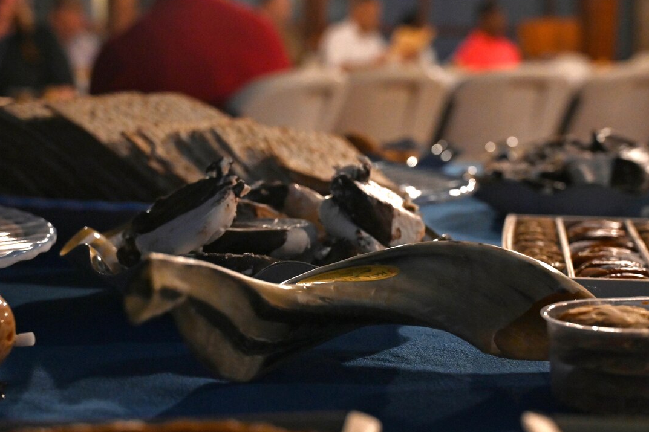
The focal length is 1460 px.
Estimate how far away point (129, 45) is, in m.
2.890
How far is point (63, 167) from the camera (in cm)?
147.2
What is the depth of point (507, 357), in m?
1.092
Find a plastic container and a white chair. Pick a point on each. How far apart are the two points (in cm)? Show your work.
Plastic container: pixel (632, 362), depth: about 96.0 cm
White chair: pixel (507, 108), depth: about 477.9 cm
Offset in the image plane: about 65.2 cm
Depth offset = 477.9 - 96.0 = 381.9 cm
Total distance = sqrt(offset in the image plane^2 + depth offset^2) = sqrt(65.2^2 + 381.9^2) = 387.4 cm
